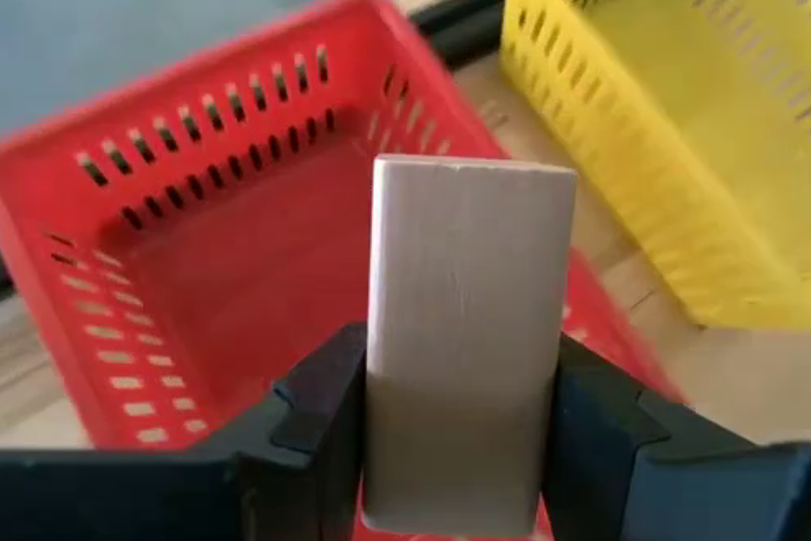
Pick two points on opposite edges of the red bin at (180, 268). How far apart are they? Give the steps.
Physical size ≈ 11.6 cm
Edge pixels: (37, 321), (469, 108)
Apparent size = √((469 − 37)² + (321 − 108)²) = 482 px
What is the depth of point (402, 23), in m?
0.149
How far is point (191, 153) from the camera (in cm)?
15.7
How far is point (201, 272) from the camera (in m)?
0.174
